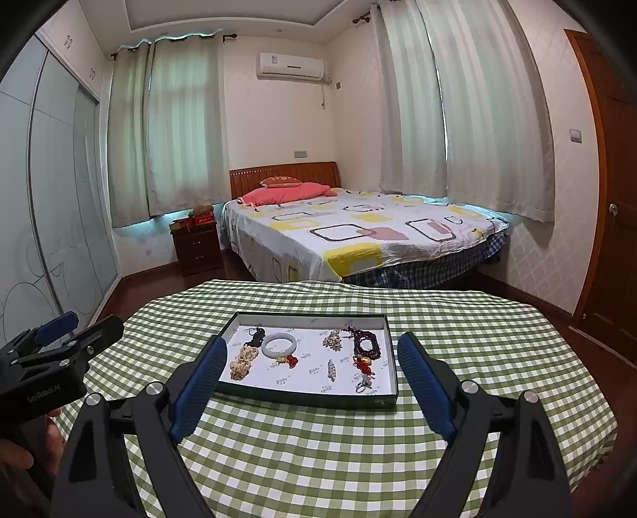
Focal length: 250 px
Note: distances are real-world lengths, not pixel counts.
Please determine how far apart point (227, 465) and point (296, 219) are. about 121.7 centimeters
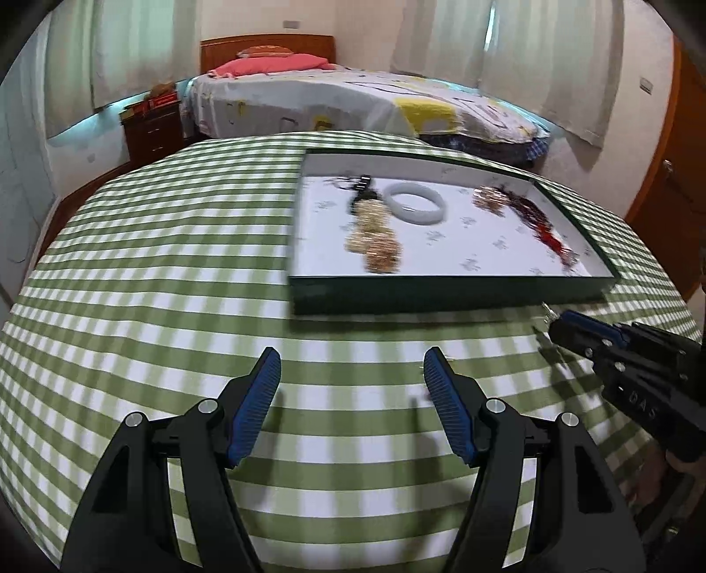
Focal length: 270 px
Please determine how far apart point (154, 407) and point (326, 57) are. about 303.4 centimeters
